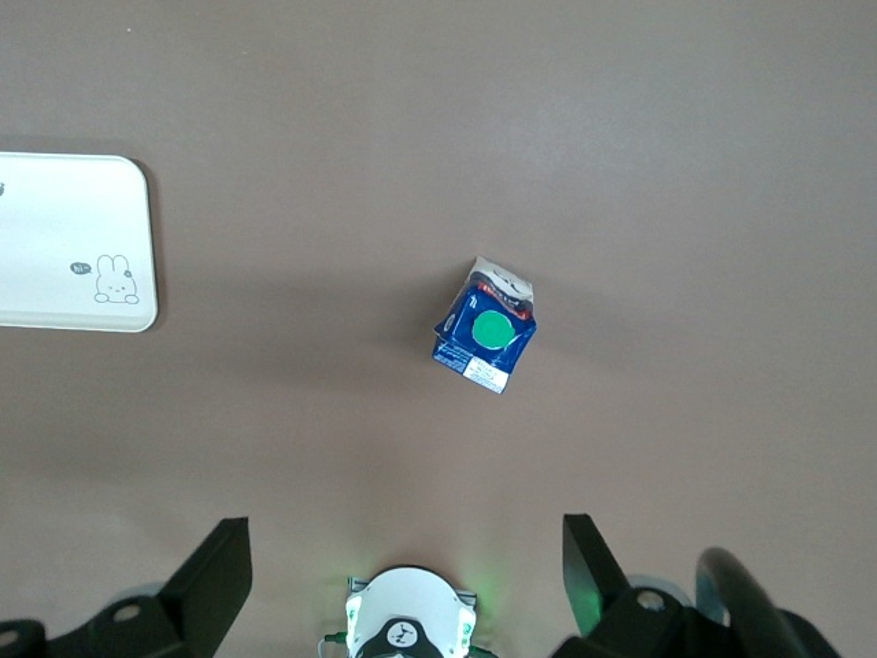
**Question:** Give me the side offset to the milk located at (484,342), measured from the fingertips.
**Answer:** 2.0 inches right

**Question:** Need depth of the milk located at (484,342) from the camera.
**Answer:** 18.1 inches

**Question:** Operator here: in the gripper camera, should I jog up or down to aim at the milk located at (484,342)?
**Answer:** Up

